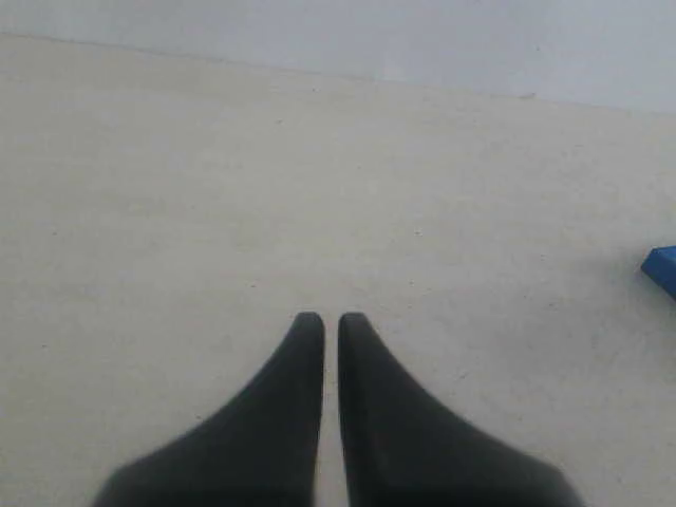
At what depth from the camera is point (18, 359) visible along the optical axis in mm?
282

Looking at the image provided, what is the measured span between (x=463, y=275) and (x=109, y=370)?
24.9 cm

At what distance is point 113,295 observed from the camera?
1.072ft

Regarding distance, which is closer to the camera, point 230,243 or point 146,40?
point 230,243

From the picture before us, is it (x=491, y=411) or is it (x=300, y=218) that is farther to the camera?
(x=300, y=218)

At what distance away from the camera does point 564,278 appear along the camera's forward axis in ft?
1.350

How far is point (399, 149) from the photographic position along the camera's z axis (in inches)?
21.14

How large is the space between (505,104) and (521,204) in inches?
9.25

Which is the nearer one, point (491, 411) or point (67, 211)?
point (491, 411)

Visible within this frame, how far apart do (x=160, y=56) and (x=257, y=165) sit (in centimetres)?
25.0

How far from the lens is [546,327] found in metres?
0.365

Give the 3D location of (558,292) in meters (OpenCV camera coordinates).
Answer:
(0.169, 0.047, 0.397)

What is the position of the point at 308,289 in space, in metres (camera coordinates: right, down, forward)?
(-0.019, 0.041, 0.357)

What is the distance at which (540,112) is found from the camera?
0.671m

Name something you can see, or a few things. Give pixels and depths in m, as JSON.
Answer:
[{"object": "blue binder", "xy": [663, 265], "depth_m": 0.425}]

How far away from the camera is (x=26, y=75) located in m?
0.530

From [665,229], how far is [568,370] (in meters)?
0.241

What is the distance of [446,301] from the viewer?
0.369 meters
